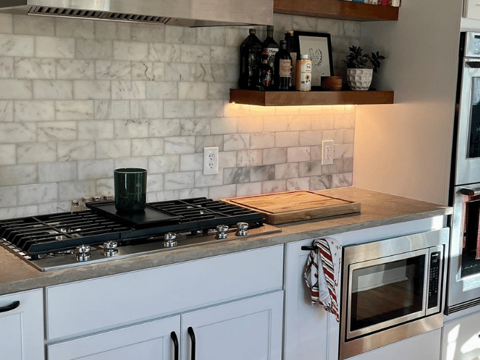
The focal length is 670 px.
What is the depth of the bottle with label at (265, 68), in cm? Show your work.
Edges: (266, 51), (264, 90)
True size ≈ 17.8 cm
Apparent size = √((266 − 264)² + (90 − 51)²) = 39 px
Distance = focal length × true size ÷ apparent size = 670 × 17.8 ÷ 39 = 305.8 cm
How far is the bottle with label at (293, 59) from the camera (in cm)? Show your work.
Edges: (288, 30), (295, 88)
True size ≈ 27.8 cm
Apparent size = √((295 − 288)² + (88 − 30)²) = 58 px
Distance = focal length × true size ÷ apparent size = 670 × 27.8 ÷ 58 = 321.1 cm
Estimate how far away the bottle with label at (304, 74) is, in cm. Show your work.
Edges: (304, 54), (303, 90)
True size ≈ 17.1 cm
Apparent size = √((304 − 303)² + (90 − 54)²) = 36 px
Distance = focal length × true size ÷ apparent size = 670 × 17.1 ÷ 36 = 318.3 cm
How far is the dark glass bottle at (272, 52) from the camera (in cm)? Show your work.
Edges: (267, 25), (272, 85)
True size ≈ 27.4 cm
Apparent size = √((272 − 267)² + (85 − 25)²) = 60 px
Distance = focal length × true size ÷ apparent size = 670 × 27.4 ÷ 60 = 306.0 cm
